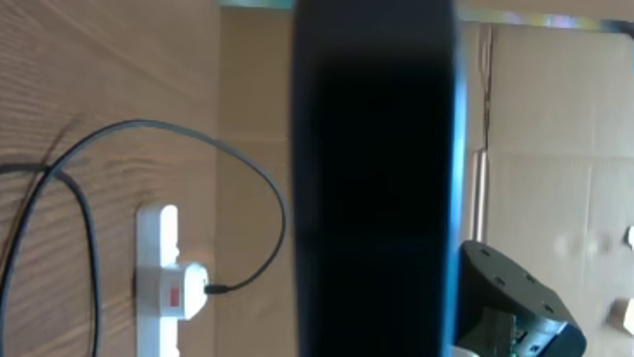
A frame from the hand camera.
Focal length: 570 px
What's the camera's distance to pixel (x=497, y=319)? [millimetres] 223 millimeters
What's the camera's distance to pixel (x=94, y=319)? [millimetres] 458 millimeters
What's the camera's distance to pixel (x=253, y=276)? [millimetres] 938 millimeters
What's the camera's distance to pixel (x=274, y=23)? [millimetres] 939 millimeters
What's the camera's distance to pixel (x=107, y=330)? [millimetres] 485 millimeters
